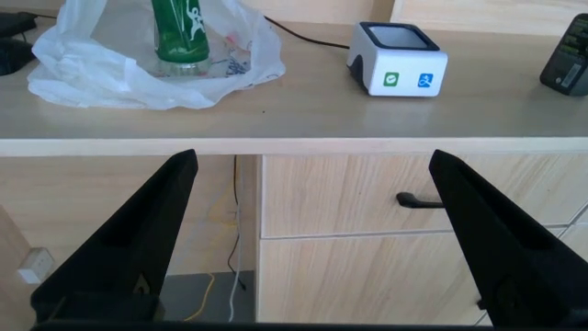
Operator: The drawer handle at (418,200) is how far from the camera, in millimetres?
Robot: 368 millimetres
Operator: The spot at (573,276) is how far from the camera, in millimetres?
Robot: 71 millimetres
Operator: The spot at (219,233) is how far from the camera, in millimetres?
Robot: 998 millimetres
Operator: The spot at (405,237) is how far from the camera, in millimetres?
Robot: 426 millimetres
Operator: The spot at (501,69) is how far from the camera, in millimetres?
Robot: 478 millimetres
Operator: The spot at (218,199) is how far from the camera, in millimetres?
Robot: 905 millimetres
